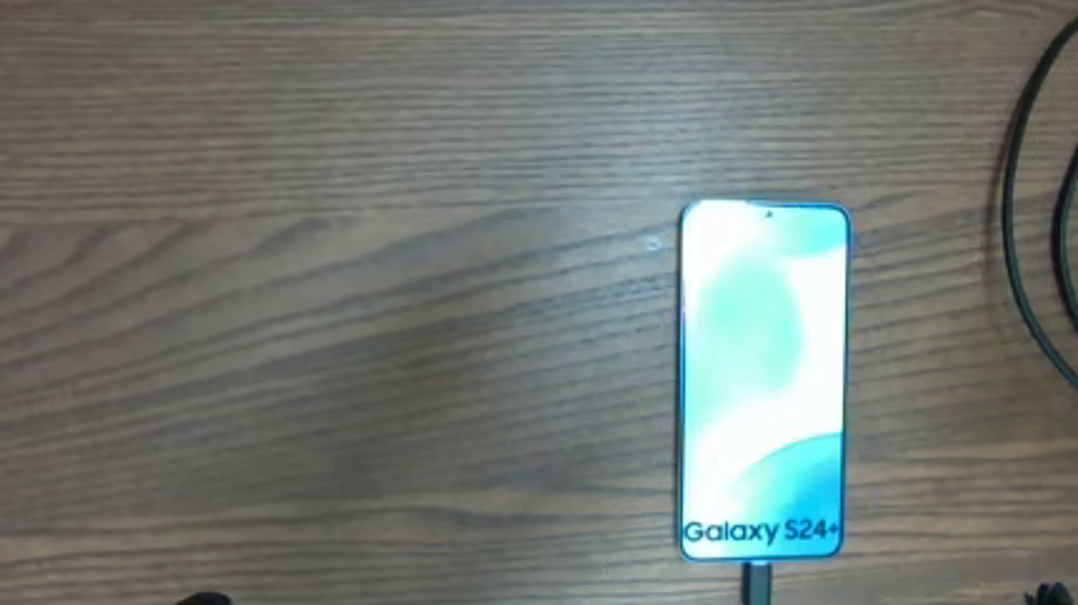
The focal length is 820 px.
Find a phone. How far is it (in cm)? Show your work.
Pixel: (766, 251)
Edge pixels: (758, 557), (765, 202)
Span in the image = √((765 − 758)² + (557 − 202)²) = 355 px
True span ≈ 15.7 cm
Depth = focal length × true span ÷ span in the image = 820 × 15.7 ÷ 355 = 36.3 cm
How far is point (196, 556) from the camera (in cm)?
33.8
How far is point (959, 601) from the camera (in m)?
0.385
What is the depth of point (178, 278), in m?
0.332
